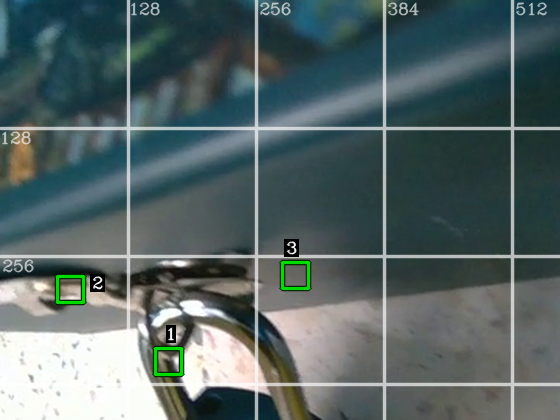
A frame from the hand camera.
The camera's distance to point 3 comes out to 2.8 inches.
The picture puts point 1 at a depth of 3.2 inches.
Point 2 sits 2.2 inches from the camera.
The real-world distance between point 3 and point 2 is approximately 1.1 inches.
